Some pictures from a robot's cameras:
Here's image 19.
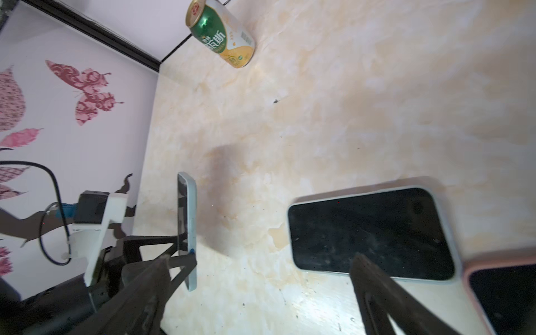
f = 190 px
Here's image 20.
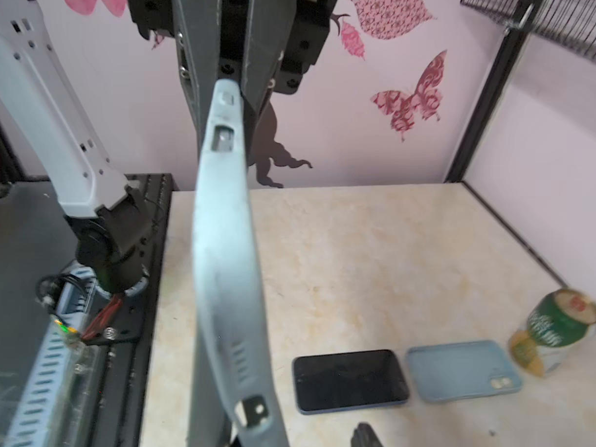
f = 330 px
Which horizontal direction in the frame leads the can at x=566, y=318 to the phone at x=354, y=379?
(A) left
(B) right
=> (A)
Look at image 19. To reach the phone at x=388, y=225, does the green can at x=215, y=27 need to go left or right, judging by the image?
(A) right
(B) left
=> (A)
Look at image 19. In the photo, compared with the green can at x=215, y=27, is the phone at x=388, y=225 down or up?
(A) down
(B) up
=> (A)
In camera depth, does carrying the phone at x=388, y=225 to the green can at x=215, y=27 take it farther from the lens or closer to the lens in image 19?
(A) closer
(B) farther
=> (B)
